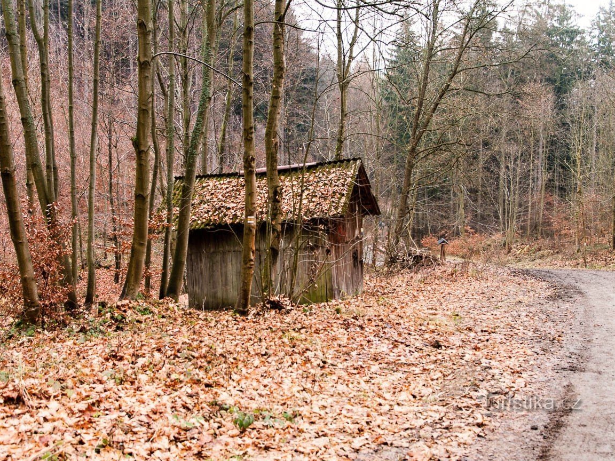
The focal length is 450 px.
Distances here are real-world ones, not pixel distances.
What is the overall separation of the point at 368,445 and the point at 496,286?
39.5ft

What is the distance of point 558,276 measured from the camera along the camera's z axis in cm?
1837

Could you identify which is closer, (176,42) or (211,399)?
(211,399)

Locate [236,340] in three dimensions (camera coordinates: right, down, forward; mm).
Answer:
(-1182, 1816, 7388)

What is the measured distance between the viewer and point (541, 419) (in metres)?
4.54

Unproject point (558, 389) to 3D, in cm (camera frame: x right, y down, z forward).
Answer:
(295, 187, 535)

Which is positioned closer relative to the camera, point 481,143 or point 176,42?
point 176,42

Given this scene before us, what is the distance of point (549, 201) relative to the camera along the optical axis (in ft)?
123

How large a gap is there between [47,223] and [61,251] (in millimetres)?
806

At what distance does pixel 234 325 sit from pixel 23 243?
3.73 m

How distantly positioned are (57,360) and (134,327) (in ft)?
7.41

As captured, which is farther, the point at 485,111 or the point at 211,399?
the point at 485,111

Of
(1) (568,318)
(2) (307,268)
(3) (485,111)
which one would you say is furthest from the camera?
(3) (485,111)

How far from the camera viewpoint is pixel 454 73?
17454 millimetres

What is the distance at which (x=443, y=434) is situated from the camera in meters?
4.33

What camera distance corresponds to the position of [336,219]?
12.5 metres

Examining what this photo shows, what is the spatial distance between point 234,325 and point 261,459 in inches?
177

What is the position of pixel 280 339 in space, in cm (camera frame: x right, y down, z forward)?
(-47, 185, 763)

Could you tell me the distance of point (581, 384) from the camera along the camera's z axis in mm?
5444

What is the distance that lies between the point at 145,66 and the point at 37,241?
3.87 meters

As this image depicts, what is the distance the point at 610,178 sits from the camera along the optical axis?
2780 cm

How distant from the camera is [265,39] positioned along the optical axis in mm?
20320

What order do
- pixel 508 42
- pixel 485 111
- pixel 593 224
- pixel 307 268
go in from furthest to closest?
pixel 593 224 > pixel 508 42 > pixel 485 111 > pixel 307 268
